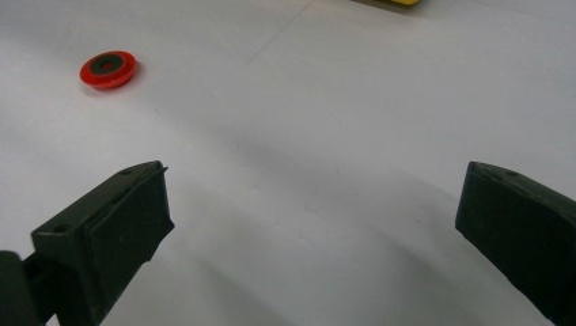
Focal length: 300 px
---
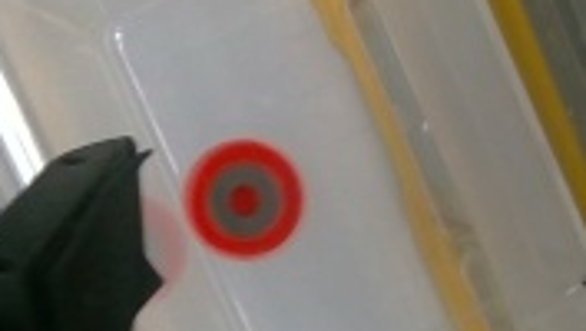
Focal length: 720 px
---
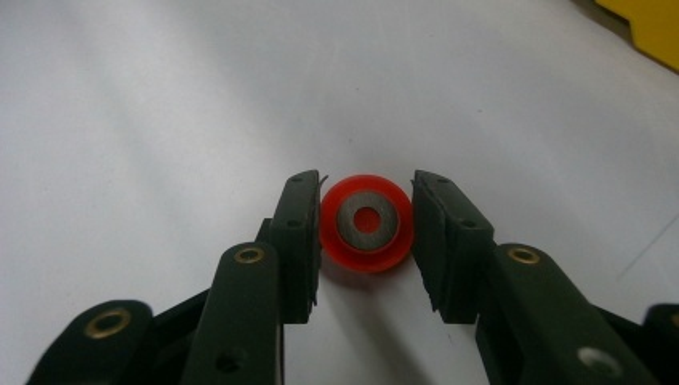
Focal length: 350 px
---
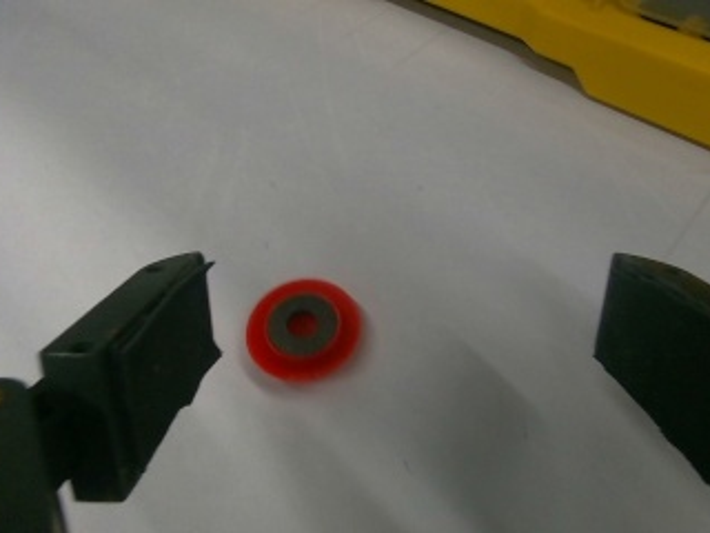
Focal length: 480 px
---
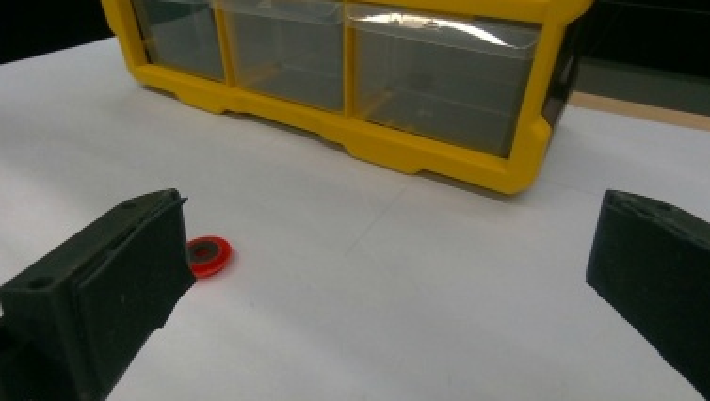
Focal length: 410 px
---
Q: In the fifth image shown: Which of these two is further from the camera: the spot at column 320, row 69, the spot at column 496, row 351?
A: The spot at column 320, row 69.
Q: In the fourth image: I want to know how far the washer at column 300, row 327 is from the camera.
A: Approximately 12.3 cm.
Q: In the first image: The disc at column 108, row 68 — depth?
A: Approximately 15.6 cm.
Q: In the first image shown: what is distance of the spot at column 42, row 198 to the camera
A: Approximately 12.2 cm.
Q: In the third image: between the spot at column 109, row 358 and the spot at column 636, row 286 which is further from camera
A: The spot at column 636, row 286.
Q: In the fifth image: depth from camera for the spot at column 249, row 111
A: Approximately 34.3 cm.
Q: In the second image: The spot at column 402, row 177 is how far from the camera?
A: Approximately 39.4 cm.
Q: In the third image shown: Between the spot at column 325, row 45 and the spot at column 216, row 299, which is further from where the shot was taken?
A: The spot at column 325, row 45.
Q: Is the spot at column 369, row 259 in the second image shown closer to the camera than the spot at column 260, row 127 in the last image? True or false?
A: False.
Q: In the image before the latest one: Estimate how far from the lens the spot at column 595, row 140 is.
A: Approximately 16.2 cm.
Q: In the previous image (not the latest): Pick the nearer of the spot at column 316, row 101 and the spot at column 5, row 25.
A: The spot at column 316, row 101.
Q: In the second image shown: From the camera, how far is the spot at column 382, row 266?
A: Approximately 40.0 cm.
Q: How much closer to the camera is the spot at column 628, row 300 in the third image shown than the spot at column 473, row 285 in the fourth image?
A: 3.2 cm.
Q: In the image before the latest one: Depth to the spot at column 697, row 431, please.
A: Approximately 7.3 cm.
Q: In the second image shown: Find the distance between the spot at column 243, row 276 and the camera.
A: Approximately 39.6 cm.
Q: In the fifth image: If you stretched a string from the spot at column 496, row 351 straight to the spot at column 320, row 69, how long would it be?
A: Approximately 21.4 cm.
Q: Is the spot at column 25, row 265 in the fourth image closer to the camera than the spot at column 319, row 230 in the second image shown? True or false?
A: True.
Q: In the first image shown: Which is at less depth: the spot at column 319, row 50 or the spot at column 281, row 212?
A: The spot at column 281, row 212.
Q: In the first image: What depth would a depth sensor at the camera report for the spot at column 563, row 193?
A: Approximately 11.8 cm.
